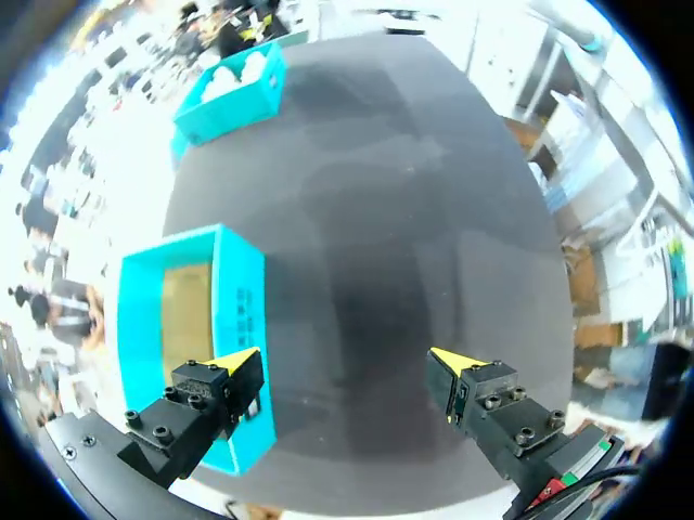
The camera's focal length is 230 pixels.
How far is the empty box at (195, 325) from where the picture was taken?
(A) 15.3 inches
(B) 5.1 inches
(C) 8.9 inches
A
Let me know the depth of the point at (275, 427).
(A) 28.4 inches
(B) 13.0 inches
B
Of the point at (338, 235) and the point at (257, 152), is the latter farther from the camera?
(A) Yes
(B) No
A
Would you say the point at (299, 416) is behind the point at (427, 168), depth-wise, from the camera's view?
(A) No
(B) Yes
A
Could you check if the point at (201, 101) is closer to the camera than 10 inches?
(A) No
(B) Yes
A
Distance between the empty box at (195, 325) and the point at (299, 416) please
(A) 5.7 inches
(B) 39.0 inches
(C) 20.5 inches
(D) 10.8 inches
D
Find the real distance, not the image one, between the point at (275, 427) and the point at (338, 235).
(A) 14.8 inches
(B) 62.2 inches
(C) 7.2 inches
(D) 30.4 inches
A
